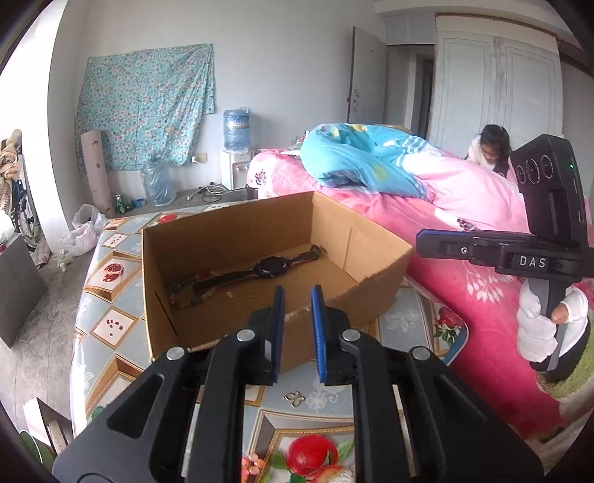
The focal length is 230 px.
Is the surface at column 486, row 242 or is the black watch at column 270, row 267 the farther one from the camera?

black watch at column 270, row 267

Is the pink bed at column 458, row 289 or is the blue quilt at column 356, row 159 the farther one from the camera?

blue quilt

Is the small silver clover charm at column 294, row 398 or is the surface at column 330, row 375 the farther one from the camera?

small silver clover charm at column 294, row 398

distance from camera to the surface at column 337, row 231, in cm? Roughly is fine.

38

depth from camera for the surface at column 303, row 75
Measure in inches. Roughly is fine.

78

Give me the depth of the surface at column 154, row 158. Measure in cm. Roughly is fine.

165

